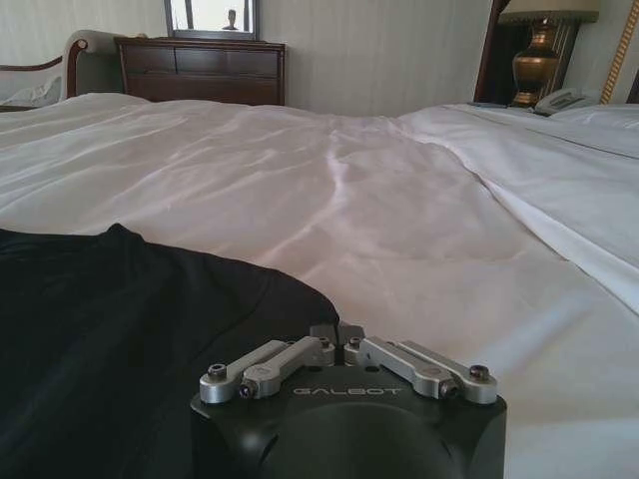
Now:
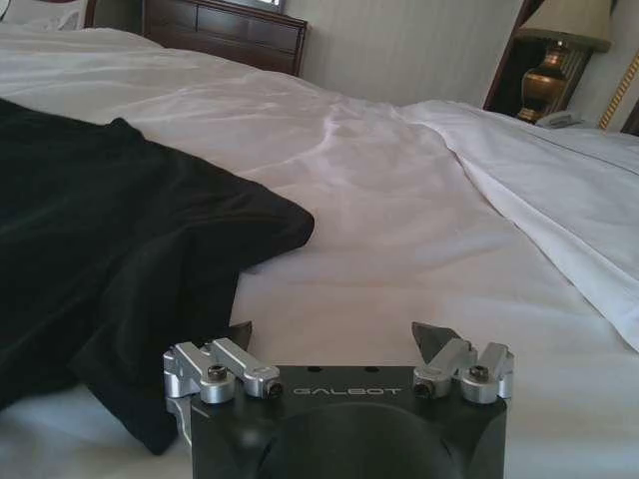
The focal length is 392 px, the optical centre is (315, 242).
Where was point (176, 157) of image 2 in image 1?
[184, 262]
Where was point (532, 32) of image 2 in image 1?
[513, 16]
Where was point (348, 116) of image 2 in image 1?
[351, 146]
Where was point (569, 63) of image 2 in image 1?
[557, 39]
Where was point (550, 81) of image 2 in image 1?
[541, 61]
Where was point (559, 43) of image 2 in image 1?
[544, 21]
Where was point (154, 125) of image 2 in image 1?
[153, 217]
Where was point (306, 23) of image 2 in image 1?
[283, 45]
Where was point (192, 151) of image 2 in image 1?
[200, 244]
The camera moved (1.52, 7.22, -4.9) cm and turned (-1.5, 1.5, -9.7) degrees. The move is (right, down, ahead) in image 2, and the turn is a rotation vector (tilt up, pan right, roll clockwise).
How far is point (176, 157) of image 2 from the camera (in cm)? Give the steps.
In image 1: (184, 262)
Lens distortion: small
Corrected for the turn = (184, 262) rotated by (1.5, -1.5, 9.7) degrees = (172, 228)
Shift in y = 228 - 157 = 71 px
Pixels from centre = 228 - 242 = -14 px
Depth = (focal length · move down - pixels from centre · move ahead) / shift = (392 · 7.22 - (-14) · (-4.9)) / 71 = (2830.24 - 68.6) / 71 = 2761.64 / 71 = 38.9 cm
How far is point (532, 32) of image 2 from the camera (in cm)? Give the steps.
In image 1: (513, 16)
Lens distortion: small
Corrected for the turn = (513, 16) rotated by (1.5, -1.5, 9.7) degrees = (539, 41)
Shift in y = 41 - 32 = 9 px, too small to triangulate
Depth ≈ 187.4 cm
